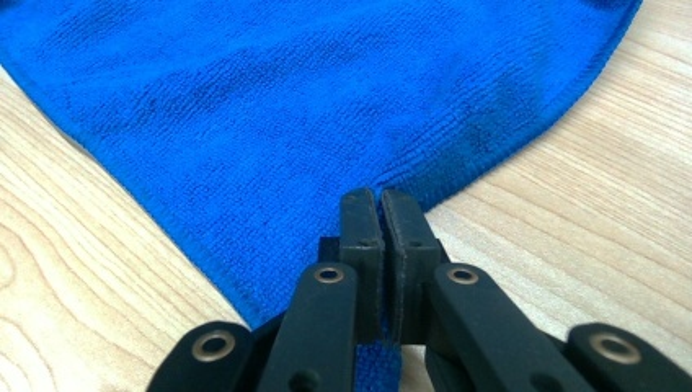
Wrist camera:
> please estimate depth for the spot at pixel (581,249)
10.9 centimetres
> Need depth of the spot at pixel (565,43) from the camera.
13.5 centimetres
> How far away does the spot at pixel (309,144) sit from the point where this was shot?
11.9 centimetres
> How far would I have to move to get from the spot at pixel (653,319) to the spot at pixel (518,126) in a straight line?
6.6 centimetres
